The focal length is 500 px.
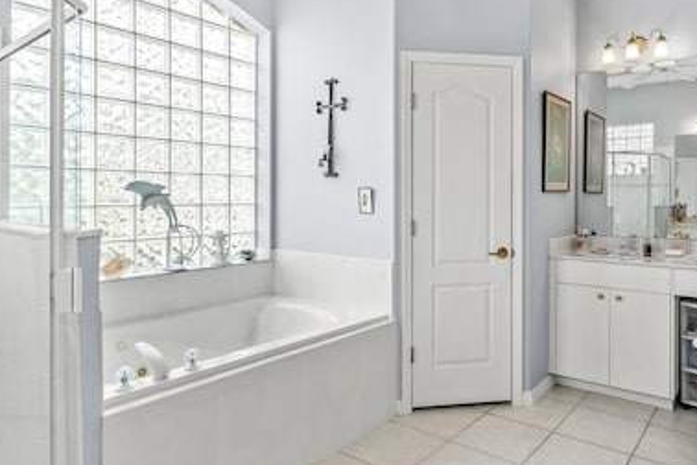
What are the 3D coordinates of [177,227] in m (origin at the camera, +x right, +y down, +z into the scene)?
(-1.00, -0.04, 3.27)

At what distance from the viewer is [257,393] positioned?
2259 millimetres

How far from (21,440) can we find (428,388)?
6.51 ft

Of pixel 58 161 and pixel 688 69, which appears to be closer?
pixel 58 161

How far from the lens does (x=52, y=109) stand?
158cm

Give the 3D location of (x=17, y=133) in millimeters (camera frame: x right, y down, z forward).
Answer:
(-867, -271, 1496)

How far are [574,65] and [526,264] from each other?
1570 millimetres

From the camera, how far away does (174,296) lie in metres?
3.18

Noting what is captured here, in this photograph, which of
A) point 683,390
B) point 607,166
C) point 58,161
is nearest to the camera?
point 58,161

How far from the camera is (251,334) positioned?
11.1 ft

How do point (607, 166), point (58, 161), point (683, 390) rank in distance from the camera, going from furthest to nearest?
point (607, 166) → point (683, 390) → point (58, 161)

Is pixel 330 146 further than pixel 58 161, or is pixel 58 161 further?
pixel 330 146

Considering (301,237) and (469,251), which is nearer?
(469,251)

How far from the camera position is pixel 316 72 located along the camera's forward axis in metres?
3.29

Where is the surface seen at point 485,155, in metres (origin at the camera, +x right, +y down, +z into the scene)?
(0.83, -0.46, 2.91)

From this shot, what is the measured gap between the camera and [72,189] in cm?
167

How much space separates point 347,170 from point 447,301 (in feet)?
3.31

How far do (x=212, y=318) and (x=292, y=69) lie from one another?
5.54 feet

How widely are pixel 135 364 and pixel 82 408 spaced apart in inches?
44.8

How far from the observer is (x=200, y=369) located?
6.95ft

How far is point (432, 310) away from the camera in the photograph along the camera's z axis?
296cm

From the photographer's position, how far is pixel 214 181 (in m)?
3.55

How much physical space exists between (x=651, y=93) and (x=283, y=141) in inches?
99.1
